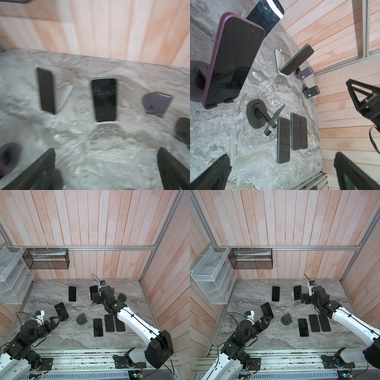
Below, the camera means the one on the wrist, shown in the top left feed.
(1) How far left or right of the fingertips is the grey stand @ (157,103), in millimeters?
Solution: Right by 163 millimeters
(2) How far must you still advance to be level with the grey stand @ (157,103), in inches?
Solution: 8.5 inches
